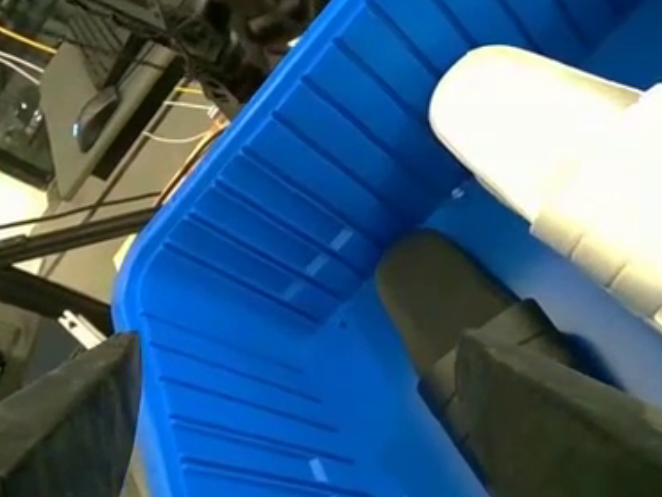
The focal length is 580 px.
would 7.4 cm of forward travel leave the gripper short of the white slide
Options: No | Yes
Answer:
Yes
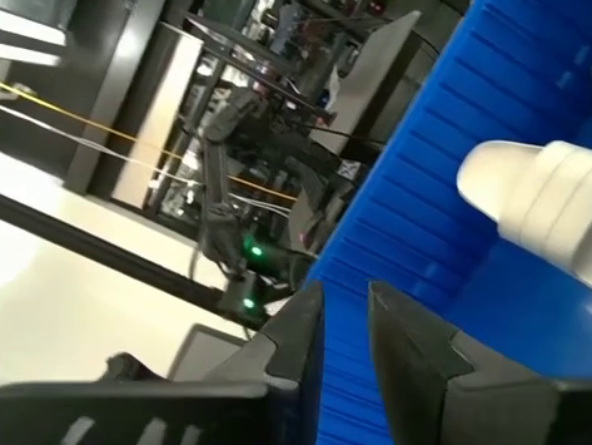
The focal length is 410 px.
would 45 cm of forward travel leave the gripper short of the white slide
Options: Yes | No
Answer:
No
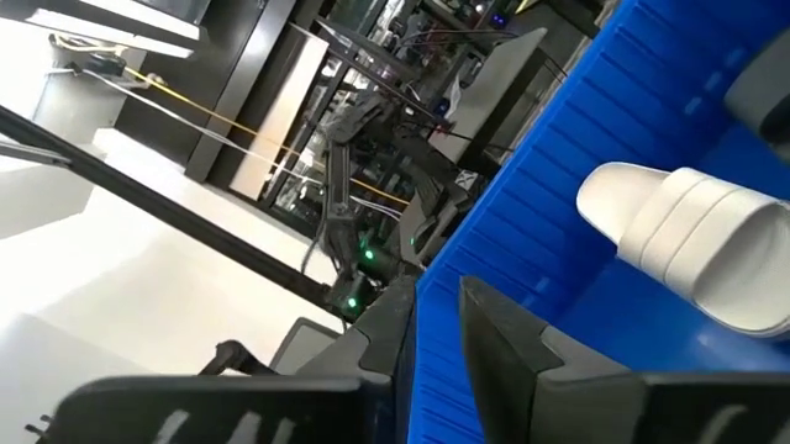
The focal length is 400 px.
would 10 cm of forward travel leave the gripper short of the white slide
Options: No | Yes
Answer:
Yes
